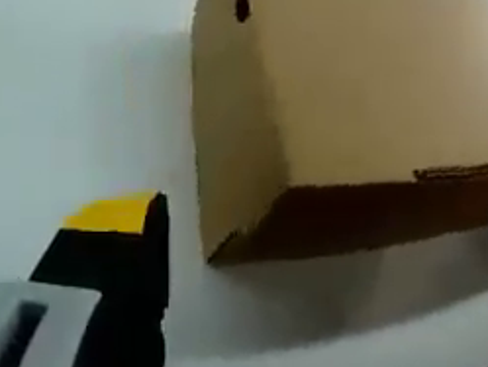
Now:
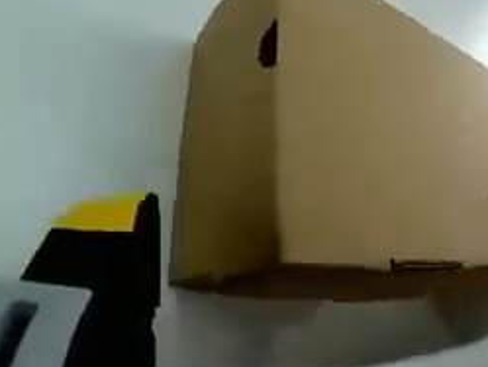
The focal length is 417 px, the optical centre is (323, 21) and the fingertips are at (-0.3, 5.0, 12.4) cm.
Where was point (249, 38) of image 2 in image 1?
[227, 7]
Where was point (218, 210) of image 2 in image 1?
[232, 170]
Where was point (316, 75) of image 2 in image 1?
[300, 31]
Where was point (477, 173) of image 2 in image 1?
out of view
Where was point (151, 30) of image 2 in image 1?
[141, 29]
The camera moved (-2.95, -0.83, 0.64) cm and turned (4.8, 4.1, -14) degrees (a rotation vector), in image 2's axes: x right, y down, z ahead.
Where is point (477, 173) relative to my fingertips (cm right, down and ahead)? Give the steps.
Same point in image 1: out of view, so can't triangulate
Depth ≈ 18.3 cm
Right of the camera ≈ 7.5 cm
Down from the camera ≈ 7.4 cm
From the fingertips = (right, down, depth) - fingertips = (7.5, 7.4, 18.3) - (-0.3, 5.0, 12.4) = (7.8, 2.4, 5.9) cm
Between the fingers? no
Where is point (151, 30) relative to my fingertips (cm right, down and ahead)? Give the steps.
Same point in image 1: (141, 29)
Lens distortion: noticeable, but triangulation still works here
Corrected for the turn = (141, 29) rotated by (-4.8, -4.1, 14) degrees = (104, 15)
Shift in x = 104 - 151 = -47 px
Pixels from centre = 104 - 323 = -219 px
Depth = (focal length × move right - pixels from centre × move ahead) / shift = (417 × (-2.95) - (-219) × 0.64) / (-47) = (-1230.15 - (-140.16)) / (-47) = -1089.99 / (-47) = 23.2 cm
Right of the camera ≈ -10.2 cm
Down from the camera ≈ 0.5 cm
From the fingertips = (right, down, depth) - fingertips = (-10.2, 0.5, 23.2) - (-0.3, 5.0, 12.4) = (-9.9, -4.5, 10.8) cm
Between the fingers? no
